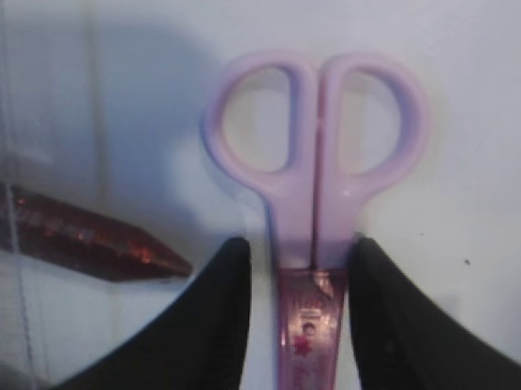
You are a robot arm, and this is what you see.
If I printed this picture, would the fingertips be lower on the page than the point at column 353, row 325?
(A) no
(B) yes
(A)
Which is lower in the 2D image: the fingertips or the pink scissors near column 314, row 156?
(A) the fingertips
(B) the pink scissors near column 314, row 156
(A)
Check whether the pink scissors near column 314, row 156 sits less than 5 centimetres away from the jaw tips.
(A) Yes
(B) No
(A)
